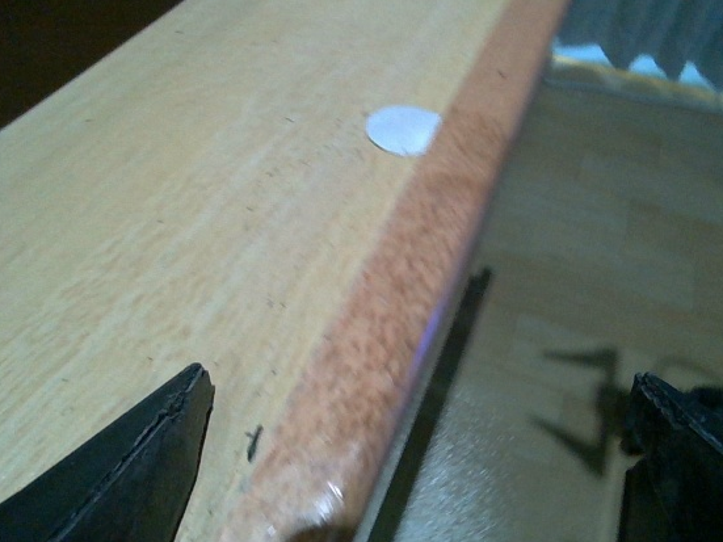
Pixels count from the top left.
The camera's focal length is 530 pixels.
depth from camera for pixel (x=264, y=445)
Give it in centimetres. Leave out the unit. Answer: 9.4
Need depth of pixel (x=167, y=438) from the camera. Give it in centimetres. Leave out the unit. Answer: 8.3
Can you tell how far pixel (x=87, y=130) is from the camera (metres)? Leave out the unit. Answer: 0.172
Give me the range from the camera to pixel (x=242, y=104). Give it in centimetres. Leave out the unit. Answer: 18.1
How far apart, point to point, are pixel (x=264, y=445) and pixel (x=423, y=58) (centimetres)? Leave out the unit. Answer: 16.0
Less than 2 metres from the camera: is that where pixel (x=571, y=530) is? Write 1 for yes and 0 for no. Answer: 1
